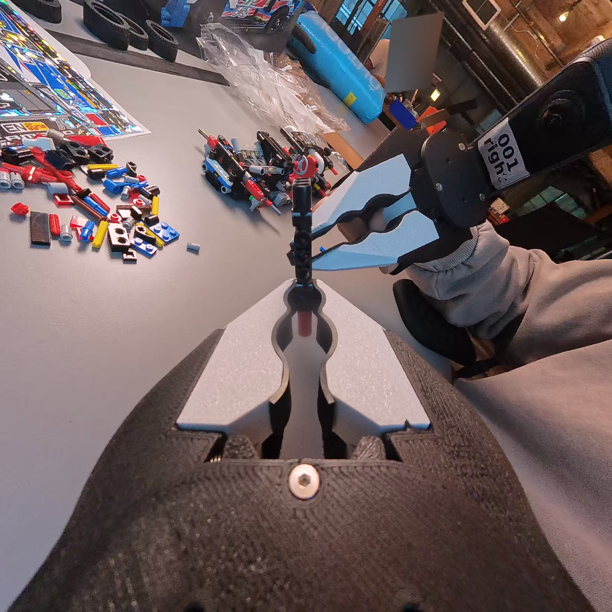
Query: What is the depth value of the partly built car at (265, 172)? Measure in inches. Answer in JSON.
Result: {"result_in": 11.7}
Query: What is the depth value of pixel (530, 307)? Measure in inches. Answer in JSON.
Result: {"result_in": 13.2}
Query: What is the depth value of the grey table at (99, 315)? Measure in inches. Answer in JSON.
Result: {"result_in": 5.9}
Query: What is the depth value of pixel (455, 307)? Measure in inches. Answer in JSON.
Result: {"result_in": 14.5}
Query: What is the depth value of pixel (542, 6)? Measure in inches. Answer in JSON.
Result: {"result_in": 160.2}
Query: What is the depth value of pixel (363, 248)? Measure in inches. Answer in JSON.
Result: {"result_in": 6.4}
